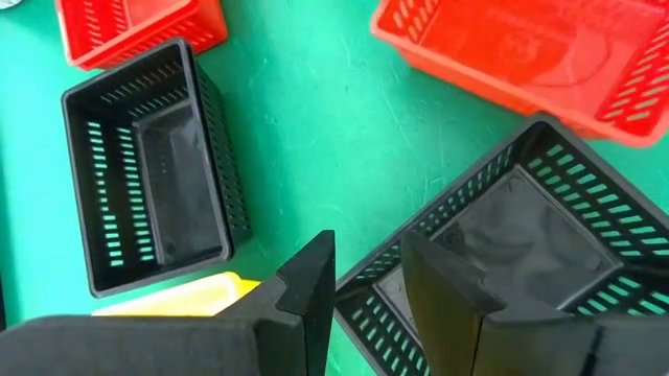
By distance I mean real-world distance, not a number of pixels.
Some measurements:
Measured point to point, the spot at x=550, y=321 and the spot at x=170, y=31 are 28 cm apart.
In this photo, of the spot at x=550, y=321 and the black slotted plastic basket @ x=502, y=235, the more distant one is the black slotted plastic basket @ x=502, y=235.
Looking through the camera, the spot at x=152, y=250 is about 27 cm away.
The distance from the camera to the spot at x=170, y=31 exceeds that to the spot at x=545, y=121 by 8 cm.
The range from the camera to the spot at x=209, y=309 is 23 cm.
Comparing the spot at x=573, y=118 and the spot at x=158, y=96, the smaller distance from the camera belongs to the spot at x=573, y=118.
